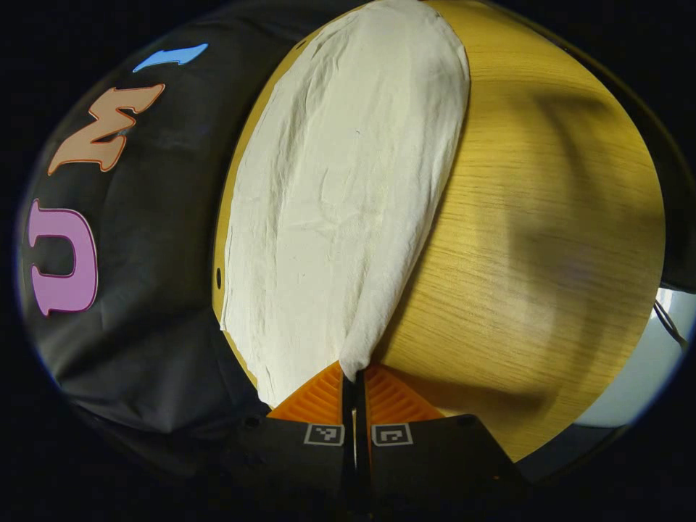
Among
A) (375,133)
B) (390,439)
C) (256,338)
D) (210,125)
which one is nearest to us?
(390,439)

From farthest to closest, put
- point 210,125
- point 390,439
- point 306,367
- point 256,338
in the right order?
1. point 210,125
2. point 256,338
3. point 306,367
4. point 390,439

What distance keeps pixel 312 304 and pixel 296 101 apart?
0.246 meters

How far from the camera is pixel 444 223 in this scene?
0.327 feet

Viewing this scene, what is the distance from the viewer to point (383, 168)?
0.123 m

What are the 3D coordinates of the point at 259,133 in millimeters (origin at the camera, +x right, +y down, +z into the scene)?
(-149, -241, 311)

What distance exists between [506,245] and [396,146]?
85 mm

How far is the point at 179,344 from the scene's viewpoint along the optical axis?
1.465 ft

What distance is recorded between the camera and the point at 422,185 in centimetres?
10.0

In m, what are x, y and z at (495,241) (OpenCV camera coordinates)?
(0.060, -0.010, 0.081)

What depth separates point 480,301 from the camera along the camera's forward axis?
3.40 inches

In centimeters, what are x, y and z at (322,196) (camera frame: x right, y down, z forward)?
(-2.0, -5.4, 16.7)

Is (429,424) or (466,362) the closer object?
(429,424)

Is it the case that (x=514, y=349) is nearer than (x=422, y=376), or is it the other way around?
(x=514, y=349)

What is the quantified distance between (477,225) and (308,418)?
0.116 m

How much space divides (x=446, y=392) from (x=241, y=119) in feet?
2.473

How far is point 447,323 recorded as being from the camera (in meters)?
0.098

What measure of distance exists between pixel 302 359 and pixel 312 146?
213mm

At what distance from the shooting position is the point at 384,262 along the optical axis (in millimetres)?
114

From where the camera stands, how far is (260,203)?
0.251 metres

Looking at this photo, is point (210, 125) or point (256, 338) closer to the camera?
point (256, 338)

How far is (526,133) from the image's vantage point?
0.206ft

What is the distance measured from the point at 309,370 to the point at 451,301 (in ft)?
0.459
